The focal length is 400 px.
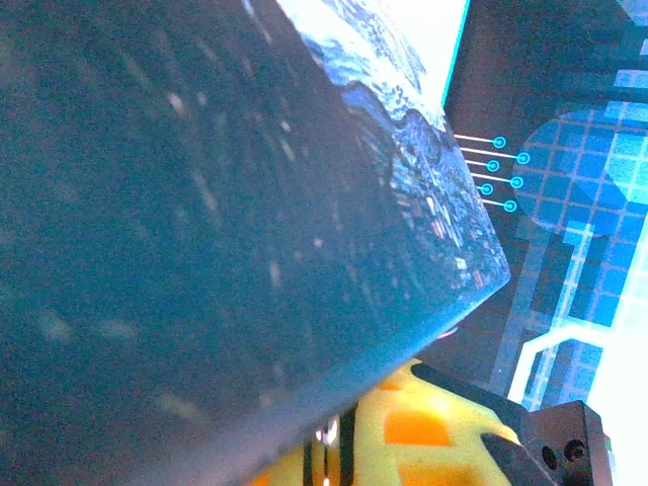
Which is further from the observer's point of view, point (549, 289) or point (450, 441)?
point (549, 289)

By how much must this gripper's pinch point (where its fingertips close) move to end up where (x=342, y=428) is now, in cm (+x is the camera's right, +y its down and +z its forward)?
(0.2, -0.4, -3.0)

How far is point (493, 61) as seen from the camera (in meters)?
0.610

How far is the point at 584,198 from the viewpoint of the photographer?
557 mm

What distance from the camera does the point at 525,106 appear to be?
1.936 ft

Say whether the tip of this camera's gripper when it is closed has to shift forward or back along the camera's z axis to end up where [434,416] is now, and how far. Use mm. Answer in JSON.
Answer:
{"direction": "back", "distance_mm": 26}

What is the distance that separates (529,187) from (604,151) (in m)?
0.106

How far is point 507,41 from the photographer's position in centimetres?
60.1

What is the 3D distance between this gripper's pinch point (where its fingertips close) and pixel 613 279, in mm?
602

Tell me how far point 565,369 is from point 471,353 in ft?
0.428

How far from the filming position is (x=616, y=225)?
54.1 cm

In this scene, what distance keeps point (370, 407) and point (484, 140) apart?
0.627 meters

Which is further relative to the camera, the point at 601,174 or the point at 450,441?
the point at 601,174

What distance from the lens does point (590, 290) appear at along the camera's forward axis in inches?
21.81

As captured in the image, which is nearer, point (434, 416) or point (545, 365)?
point (434, 416)

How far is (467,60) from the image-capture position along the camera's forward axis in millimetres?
627

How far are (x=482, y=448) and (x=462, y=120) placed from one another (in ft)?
2.124

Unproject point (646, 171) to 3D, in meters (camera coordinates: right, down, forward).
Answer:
(0.435, -0.095, 0.526)

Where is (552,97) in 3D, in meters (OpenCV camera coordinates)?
(0.336, -0.213, 0.575)

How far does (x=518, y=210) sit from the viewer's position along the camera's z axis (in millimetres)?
595

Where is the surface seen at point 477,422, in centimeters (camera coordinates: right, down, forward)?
(2.5, 3.0, 6.4)

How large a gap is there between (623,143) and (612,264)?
6.62 inches

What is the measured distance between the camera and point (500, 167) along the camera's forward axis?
60.6 centimetres

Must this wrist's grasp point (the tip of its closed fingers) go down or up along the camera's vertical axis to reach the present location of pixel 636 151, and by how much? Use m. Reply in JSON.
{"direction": "up", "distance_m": 0.158}

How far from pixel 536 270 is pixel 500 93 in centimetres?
27.7
